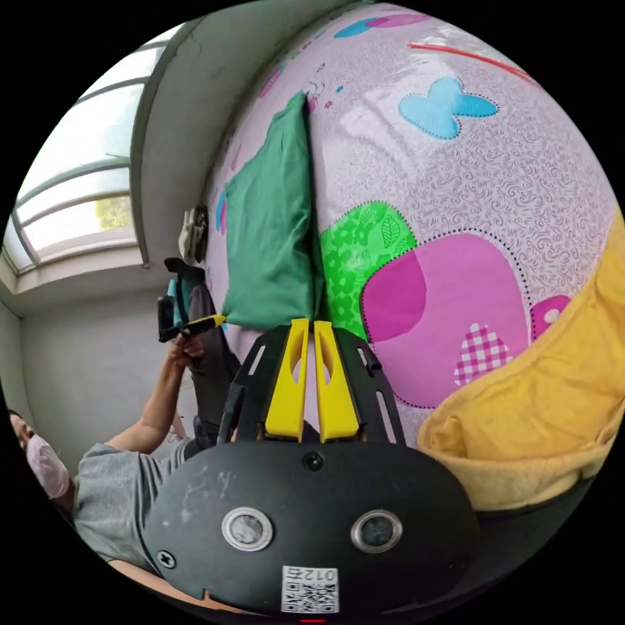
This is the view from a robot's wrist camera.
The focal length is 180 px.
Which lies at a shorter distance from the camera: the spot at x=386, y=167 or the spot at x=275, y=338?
The spot at x=275, y=338.
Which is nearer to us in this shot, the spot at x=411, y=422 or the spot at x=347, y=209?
The spot at x=411, y=422.
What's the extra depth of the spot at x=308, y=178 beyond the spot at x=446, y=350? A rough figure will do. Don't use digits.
Three inches.
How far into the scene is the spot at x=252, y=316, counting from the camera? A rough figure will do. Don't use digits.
Thirteen inches.
